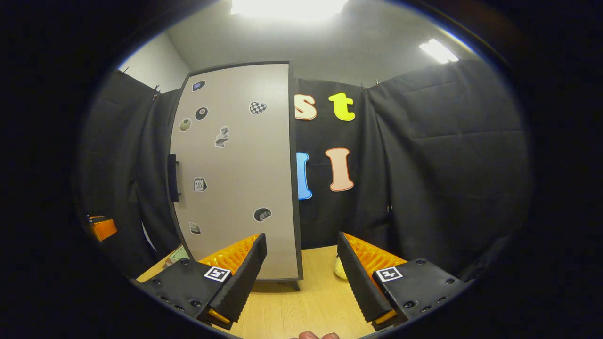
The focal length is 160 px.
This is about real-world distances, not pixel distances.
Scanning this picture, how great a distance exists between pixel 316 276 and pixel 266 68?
997 mm

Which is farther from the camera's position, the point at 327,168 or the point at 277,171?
the point at 327,168

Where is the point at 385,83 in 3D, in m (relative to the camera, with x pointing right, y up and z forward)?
(0.607, 0.748, 0.787)

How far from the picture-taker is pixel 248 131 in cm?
35.6

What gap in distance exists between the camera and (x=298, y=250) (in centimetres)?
39.8

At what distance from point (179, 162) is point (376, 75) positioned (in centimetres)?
148.6

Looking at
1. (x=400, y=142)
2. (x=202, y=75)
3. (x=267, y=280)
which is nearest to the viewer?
(x=202, y=75)

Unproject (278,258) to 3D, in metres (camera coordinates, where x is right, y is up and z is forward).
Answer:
(-0.075, -0.296, 0.389)

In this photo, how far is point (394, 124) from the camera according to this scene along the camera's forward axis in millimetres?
778

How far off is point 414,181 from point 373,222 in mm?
419

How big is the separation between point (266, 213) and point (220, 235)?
170 mm

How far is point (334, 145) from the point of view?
91.8 cm

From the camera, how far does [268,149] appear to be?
14.41 inches

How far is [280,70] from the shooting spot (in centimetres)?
35.6

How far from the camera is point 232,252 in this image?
10.0cm

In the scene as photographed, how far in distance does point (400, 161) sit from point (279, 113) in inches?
29.81

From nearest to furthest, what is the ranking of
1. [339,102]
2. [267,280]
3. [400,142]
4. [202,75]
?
[202,75]
[267,280]
[400,142]
[339,102]

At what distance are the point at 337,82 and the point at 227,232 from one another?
3.980ft

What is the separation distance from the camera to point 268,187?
371 mm

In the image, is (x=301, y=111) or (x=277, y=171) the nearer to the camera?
(x=277, y=171)

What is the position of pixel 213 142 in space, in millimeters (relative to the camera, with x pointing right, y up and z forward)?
(-236, 91, 342)

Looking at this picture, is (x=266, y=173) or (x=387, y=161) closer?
(x=266, y=173)

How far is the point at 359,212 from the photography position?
92.6 centimetres
